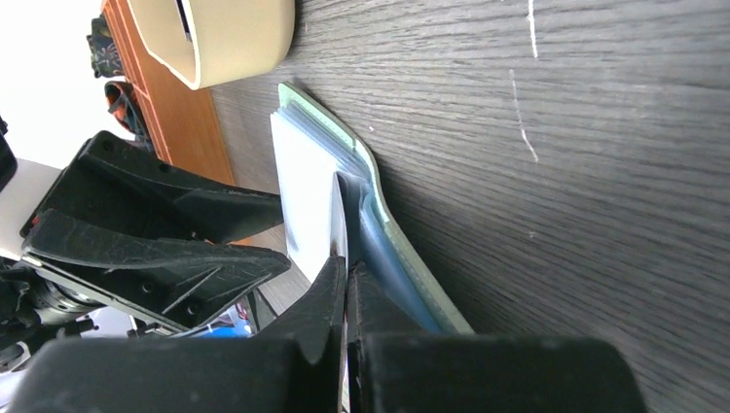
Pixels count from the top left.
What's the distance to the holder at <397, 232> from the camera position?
5.4 in, roughly.
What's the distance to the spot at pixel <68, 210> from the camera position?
8.4 in, roughly.
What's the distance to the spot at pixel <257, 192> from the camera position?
9.6 in, roughly.
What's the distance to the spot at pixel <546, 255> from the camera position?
3.9 in, roughly.
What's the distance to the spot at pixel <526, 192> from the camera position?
3.9 in, roughly.
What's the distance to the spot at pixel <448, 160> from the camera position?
4.7 in, roughly.
